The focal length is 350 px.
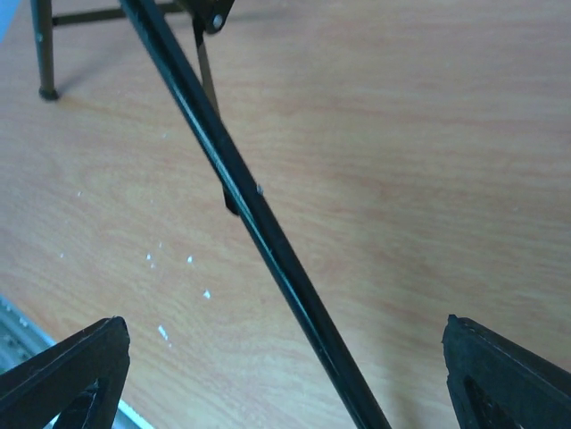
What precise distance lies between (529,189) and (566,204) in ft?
0.053

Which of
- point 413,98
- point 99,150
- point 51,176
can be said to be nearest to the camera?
point 413,98

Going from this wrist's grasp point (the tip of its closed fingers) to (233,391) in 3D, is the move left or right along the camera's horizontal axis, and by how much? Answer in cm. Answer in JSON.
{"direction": "left", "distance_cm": 3.1}

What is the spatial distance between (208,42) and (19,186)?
282mm

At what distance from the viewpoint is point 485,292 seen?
169 millimetres

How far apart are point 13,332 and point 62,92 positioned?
0.887ft

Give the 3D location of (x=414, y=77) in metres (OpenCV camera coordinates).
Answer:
(0.081, -0.083, 0.215)

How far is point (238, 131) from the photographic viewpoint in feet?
0.882

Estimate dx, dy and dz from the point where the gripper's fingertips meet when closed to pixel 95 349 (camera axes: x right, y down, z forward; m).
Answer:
(-0.043, -0.003, -0.017)

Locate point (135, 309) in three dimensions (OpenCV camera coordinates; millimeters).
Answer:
(-114, 75, 270)

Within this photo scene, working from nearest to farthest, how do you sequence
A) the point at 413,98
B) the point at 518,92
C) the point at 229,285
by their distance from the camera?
the point at 518,92
the point at 413,98
the point at 229,285

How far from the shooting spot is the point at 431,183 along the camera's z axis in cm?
19.4

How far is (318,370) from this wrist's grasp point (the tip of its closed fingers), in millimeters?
116

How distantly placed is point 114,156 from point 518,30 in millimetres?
327

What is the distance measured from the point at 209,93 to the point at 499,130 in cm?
21.7

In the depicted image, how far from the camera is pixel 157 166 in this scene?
301 millimetres

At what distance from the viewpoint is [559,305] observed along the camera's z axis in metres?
0.155

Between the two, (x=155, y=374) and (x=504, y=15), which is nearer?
(x=504, y=15)

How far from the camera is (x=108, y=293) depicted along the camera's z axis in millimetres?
289

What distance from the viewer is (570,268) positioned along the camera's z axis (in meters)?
0.156

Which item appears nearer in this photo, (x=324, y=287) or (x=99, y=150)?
(x=324, y=287)

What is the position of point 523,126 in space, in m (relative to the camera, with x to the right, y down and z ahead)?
(0.125, -0.044, 0.180)

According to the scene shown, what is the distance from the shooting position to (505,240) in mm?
170

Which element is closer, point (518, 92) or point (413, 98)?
point (518, 92)

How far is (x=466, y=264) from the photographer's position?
176 mm

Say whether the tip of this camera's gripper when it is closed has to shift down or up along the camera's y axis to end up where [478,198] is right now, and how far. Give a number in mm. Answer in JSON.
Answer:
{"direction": "up", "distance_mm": 41}

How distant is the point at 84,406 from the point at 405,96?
0.214m
